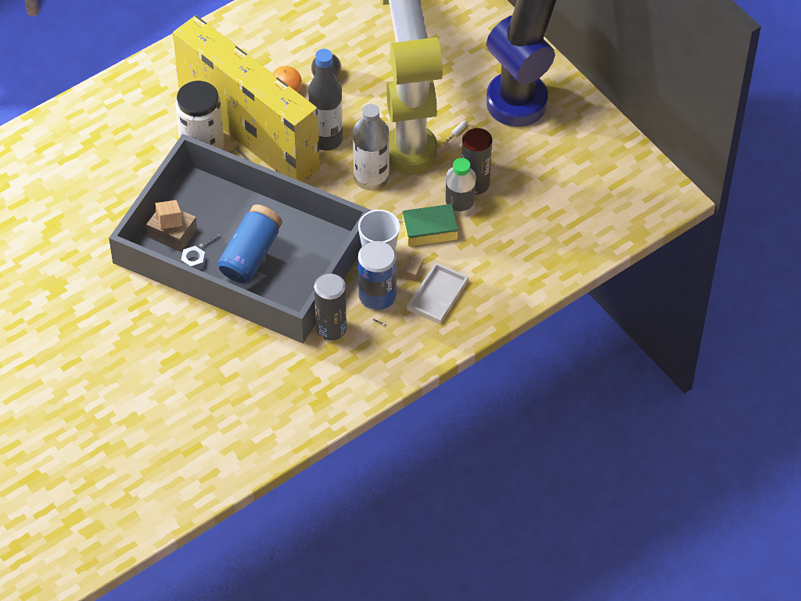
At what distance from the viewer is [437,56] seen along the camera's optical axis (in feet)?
13.59

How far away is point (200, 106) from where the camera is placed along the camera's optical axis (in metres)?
4.33

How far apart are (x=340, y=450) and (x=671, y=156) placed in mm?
906

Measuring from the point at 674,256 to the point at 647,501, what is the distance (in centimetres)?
49.1

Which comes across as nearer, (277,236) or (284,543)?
(277,236)

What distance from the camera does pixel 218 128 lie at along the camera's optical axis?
4.39 metres

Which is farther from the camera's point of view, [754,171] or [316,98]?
[754,171]

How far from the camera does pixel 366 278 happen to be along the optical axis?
417.8 cm

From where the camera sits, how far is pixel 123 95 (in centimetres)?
452.5

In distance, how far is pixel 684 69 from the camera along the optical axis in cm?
423.7

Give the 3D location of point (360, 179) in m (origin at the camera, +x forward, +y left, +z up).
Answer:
(4.385, 0.071, 0.217)

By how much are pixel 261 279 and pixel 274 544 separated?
0.65m

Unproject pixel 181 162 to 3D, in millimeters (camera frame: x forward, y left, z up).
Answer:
(4397, 395, 249)

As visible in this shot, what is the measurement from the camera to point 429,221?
4.32 m

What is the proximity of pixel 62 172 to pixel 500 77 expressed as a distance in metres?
0.82

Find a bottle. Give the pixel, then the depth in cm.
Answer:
(327, 101), 434.0 cm

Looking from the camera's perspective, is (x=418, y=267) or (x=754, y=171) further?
(x=754, y=171)

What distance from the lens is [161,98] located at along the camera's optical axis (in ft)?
14.84
